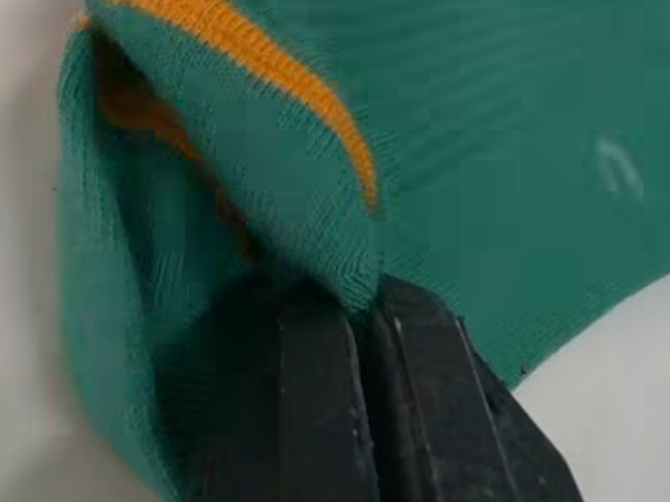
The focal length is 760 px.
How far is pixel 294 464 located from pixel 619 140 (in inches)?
5.00

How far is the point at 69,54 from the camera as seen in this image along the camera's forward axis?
0.281ft

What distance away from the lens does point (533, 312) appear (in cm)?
13.9

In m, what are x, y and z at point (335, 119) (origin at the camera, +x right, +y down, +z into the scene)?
(0.000, -0.016, 0.093)

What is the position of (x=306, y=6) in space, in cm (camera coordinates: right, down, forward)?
(-0.4, -3.7, 11.2)

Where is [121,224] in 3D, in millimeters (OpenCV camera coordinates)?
(-25, -3, 87)

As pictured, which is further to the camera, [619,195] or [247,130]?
[619,195]

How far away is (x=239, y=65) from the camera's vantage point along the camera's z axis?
0.086m

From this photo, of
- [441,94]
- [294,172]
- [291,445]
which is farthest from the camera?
[441,94]

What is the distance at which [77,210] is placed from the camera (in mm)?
85

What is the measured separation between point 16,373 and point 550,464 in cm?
6.8

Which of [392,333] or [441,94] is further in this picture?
[441,94]

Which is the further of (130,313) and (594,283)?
(594,283)

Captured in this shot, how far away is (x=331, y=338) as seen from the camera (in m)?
0.074

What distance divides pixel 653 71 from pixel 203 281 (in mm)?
129

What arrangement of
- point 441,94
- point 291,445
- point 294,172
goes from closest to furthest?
point 291,445 < point 294,172 < point 441,94

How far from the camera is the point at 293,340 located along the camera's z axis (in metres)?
0.073

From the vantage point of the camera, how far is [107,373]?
0.085 meters

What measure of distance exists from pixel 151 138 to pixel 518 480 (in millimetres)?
57

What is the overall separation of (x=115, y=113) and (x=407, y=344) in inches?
1.79

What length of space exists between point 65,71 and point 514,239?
0.085 metres

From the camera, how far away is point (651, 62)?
175mm

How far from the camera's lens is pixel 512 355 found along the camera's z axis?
0.441ft
